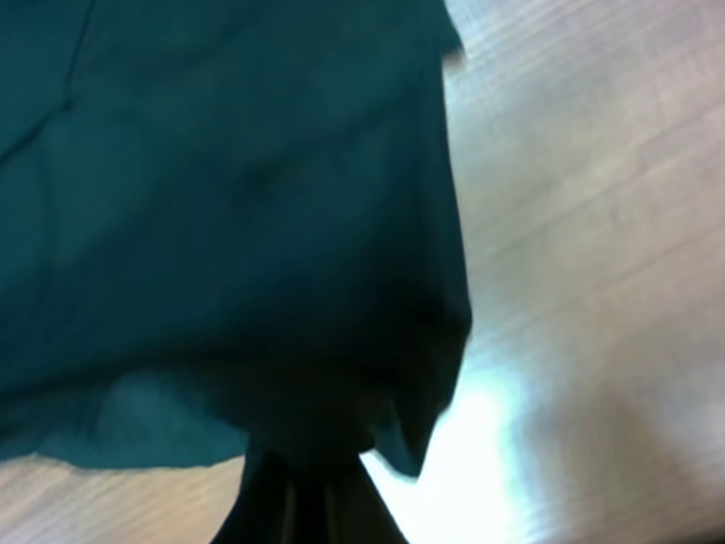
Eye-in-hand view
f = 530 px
[request] Let me know the depth of the point at <667, 113>. I need it in cm.
[reply] 25.3 cm
[request] Along the viewing direction, how far away is the point at <314, 336>? I need it in cm.
[reply] 28.3 cm
[request] I want to know how far the point at <522, 444> is from the camera. I need it in cm.
[reply] 29.1 cm
[request] Estimate the camera's range to the point at <398, 496>. I need it in cm.
[reply] 30.1 cm
[request] Estimate how far from the lens the point at <667, 486> is. I need it in cm.
[reply] 29.1 cm
[request] How far away does the point at <226, 299> sit from the point where this was shot? I need it in cm.
[reply] 28.0 cm
[request] At what distance from the camera does the point at <599, 352> appear? I need it in cm.
[reply] 27.8 cm
